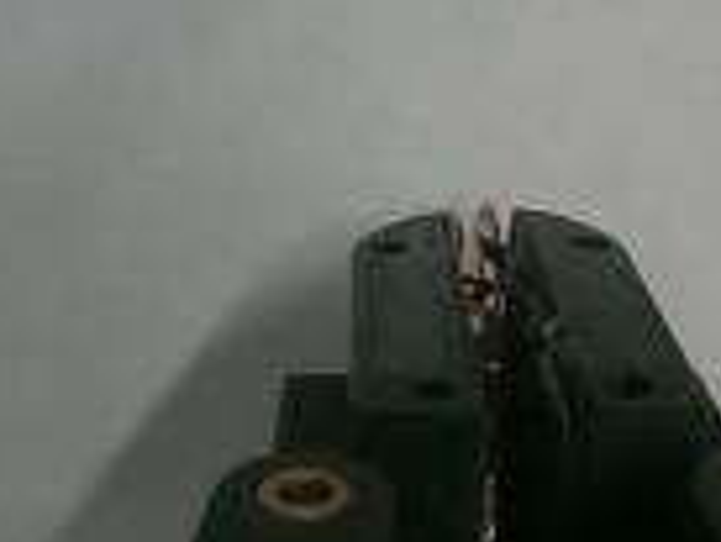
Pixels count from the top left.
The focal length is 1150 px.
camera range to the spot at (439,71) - 4.9 in
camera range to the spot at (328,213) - 4.7 in
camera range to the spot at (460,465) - 2.9 in
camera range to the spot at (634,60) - 5.0 in
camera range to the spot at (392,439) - 2.9 in
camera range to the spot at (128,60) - 4.7 in
